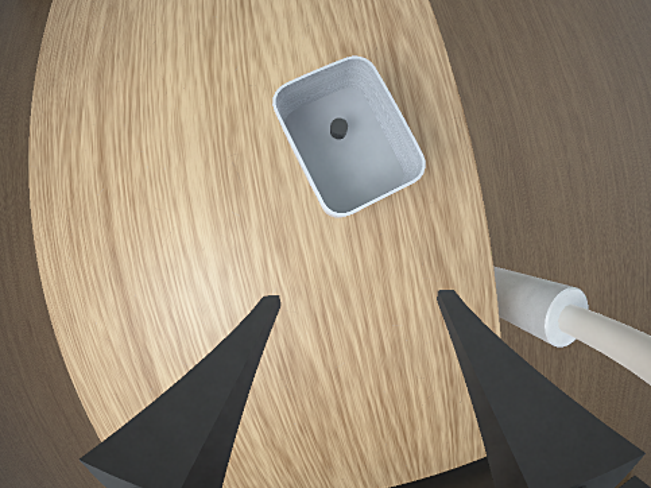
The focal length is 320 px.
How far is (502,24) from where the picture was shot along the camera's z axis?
0.934 meters

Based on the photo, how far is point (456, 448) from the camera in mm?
378

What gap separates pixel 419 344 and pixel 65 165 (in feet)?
1.807

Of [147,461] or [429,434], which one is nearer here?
[147,461]

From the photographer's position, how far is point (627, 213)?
3.224ft

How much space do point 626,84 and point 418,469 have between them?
187.2 cm

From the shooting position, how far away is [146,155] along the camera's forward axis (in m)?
0.351

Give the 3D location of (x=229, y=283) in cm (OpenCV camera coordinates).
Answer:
(-11.2, 4.6, 36.1)

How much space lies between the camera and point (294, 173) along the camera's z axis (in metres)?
0.353

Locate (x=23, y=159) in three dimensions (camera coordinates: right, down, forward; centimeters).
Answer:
(-140.0, -36.3, 96.8)

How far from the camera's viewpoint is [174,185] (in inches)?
13.92

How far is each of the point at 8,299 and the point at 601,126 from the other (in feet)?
9.476

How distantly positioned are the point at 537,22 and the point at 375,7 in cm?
121.9

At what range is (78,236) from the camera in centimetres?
35.7

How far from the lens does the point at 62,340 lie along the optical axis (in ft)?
1.206

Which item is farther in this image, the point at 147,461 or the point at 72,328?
the point at 72,328
